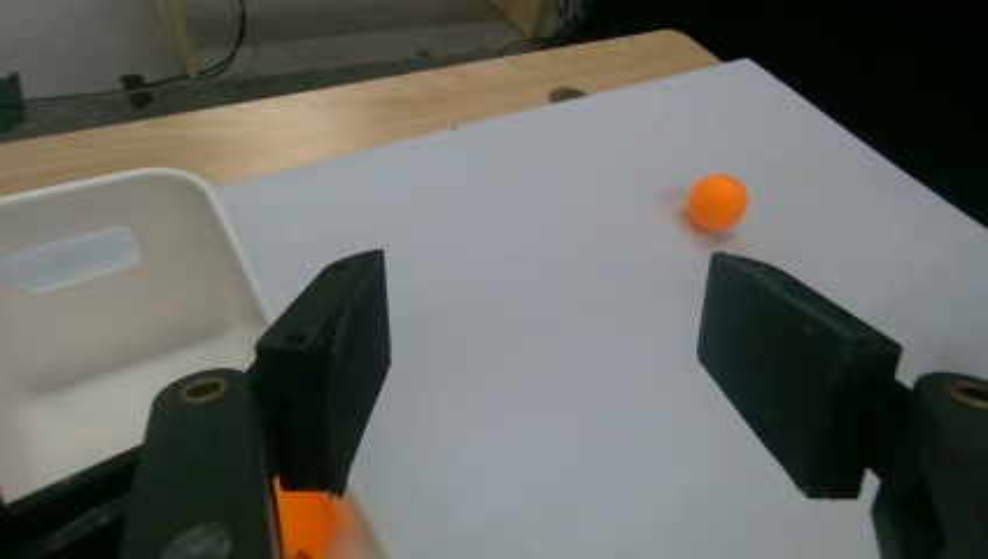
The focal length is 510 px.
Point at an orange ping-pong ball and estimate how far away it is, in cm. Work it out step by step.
Location: (718, 194)
Opposite edges: (688, 202), (746, 202)
Size in pixels = 746 - 688 = 58 px
Real size: about 3.9 cm
Distance = focal length * real size / size in pixels = 510 * 3.9 / 58 = 34.3 cm
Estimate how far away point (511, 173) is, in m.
0.372
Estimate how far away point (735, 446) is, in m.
0.275
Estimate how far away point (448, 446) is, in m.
0.245
